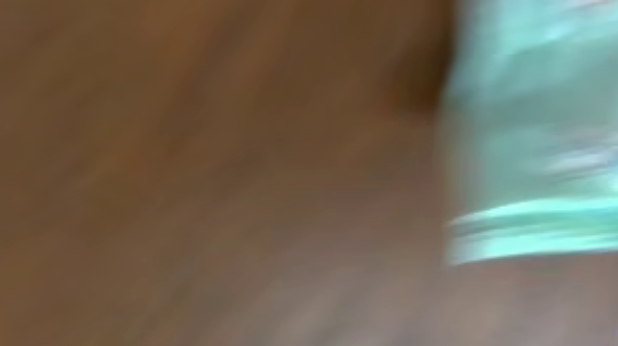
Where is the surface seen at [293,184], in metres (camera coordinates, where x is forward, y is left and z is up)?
(0.190, 0.005, -0.003)

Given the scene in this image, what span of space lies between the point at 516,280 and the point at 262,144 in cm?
7.9

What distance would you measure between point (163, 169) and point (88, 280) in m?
0.04

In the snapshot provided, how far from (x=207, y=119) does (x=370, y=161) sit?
1.82 inches

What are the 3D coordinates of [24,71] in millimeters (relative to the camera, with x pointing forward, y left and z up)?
(184, 80, 28)

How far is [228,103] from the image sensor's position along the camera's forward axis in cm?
18.5

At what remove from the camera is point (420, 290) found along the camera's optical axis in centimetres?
19.5

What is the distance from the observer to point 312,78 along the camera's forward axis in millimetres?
184

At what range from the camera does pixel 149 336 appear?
200 mm

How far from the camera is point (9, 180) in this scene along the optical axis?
191 mm

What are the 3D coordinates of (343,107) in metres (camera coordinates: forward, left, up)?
(0.185, -0.009, 0.018)

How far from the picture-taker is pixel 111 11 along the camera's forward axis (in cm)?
18.0

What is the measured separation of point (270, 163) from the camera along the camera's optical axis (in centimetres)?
18.9

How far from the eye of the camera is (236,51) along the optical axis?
18.2cm

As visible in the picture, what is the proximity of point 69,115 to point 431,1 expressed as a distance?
10.4 centimetres

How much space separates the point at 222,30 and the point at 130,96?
32mm

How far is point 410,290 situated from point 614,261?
0.06 meters

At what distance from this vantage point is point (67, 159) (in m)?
0.19
